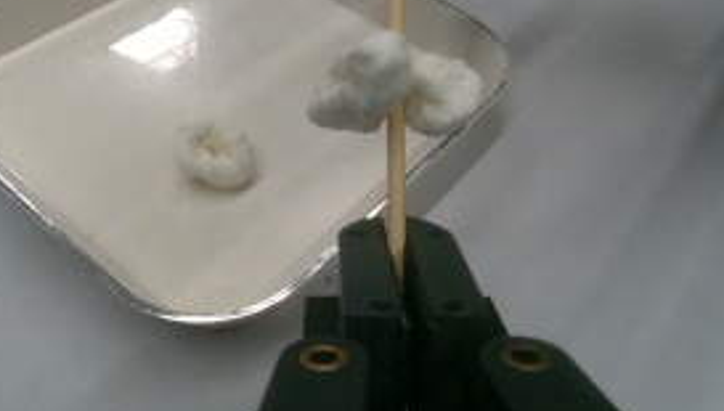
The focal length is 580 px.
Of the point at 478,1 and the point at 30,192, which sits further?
the point at 478,1

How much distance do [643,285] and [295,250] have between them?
10.1 cm

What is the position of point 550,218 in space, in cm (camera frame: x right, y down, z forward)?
(5.8, 0.4, 18.1)

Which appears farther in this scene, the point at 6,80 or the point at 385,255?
the point at 6,80

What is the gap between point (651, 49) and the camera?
0.792 feet

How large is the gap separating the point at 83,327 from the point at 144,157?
5.7cm

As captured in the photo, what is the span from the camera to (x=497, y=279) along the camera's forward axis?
165 millimetres

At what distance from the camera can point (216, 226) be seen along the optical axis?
6.38 inches

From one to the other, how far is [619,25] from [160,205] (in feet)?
0.661

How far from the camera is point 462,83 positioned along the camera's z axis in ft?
0.271

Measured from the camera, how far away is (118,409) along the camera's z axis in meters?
0.130

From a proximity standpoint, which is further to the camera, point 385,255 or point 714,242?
point 714,242

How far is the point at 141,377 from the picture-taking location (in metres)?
0.135

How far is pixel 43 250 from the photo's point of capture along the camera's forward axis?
153mm

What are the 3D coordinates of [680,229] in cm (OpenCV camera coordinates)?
(9.9, 0.8, 18.4)

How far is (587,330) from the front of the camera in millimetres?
158

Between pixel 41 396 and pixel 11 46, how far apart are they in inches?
5.04

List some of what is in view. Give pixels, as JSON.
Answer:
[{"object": "thin wooden skewer", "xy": [396, 173]}]
